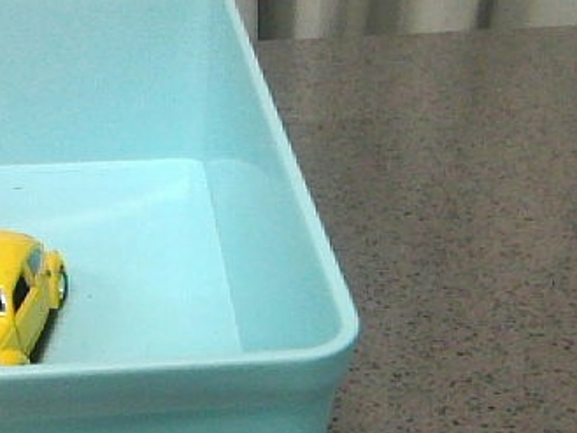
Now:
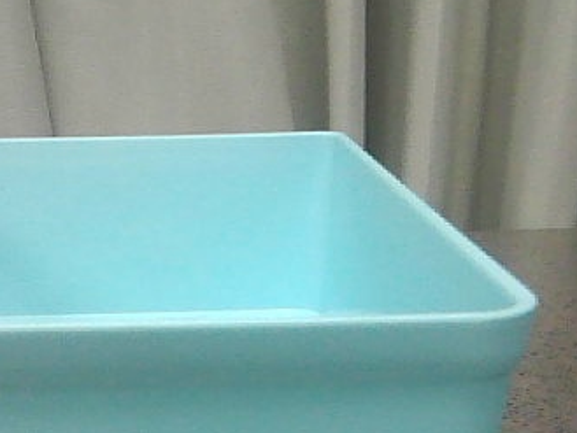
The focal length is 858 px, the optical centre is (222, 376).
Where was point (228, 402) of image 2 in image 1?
[77, 432]
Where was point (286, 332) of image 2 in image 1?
[125, 380]
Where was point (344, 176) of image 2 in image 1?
[222, 28]
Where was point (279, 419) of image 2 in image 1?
out of view
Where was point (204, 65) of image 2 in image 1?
out of view
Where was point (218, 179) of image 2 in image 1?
[89, 21]
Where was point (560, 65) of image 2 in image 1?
out of view
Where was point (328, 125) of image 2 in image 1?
out of view
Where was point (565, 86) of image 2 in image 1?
out of view
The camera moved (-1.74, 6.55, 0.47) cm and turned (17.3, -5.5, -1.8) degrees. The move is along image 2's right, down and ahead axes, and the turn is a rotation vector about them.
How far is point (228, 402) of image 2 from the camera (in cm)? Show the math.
Match in image 1: (77, 432)
Lens distortion: small
Corrected for the turn = (77, 432) rotated by (-17.3, 5.5, 1.8) degrees = (148, 700)
Disparity in y = 700 − 402 = 298 px
Pixels from centre = 700 − 376 = 324 px
Depth = (focal length × move down − pixels from centre × move ahead) ÷ disparity = (858 × 6.55 − 324 × 0.47) ÷ 298 = (5619.9 − 152.28) ÷ 298 = 5467.62 ÷ 298 = 18.3 cm
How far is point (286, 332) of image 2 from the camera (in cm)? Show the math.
Match in image 1: (125, 380)
Lens distortion: small
Corrected for the turn = (125, 380) rotated by (-17.3, 5.5, 1.8) degrees = (201, 645)
Disparity in y = 645 − 332 = 313 px
Pixels from centre = 645 − 376 = 269 px
Depth = (focal length × move down − pixels from centre × move ahead) ÷ disparity = (858 × 6.55 − 269 × 0.47) ÷ 313 = (5619.9 − 126.43) ÷ 313 = 5493.47 ÷ 313 = 17.6 cm
